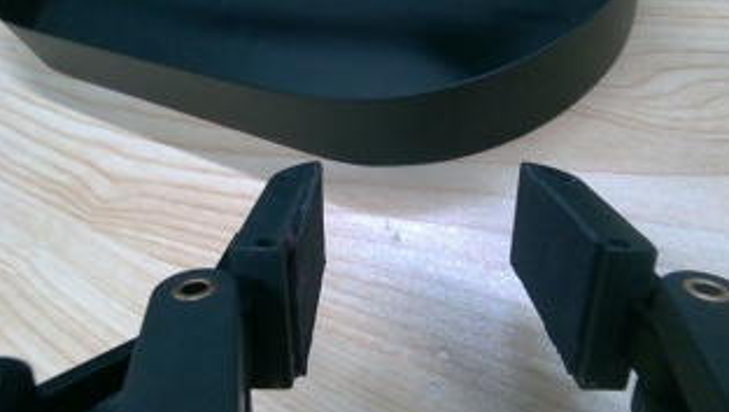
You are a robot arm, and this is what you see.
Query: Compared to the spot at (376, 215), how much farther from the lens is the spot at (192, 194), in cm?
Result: The spot at (192, 194) is farther from the camera than the spot at (376, 215) by 2.3 centimeters.
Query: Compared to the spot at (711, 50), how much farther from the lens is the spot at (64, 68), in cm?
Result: The spot at (64, 68) is farther from the camera than the spot at (711, 50) by 7.5 centimeters.
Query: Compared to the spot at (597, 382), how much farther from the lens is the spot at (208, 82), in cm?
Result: The spot at (208, 82) is farther from the camera than the spot at (597, 382) by 7.6 centimeters.
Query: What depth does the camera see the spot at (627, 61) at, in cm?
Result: In this image, the depth of the spot at (627, 61) is roughly 15.2 centimeters.
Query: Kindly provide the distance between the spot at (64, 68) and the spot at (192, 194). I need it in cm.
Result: A straight line from the spot at (64, 68) to the spot at (192, 194) would be 10.6 centimeters long.
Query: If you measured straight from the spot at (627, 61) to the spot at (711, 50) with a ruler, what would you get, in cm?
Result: The spot at (627, 61) and the spot at (711, 50) are 2.4 centimeters apart.
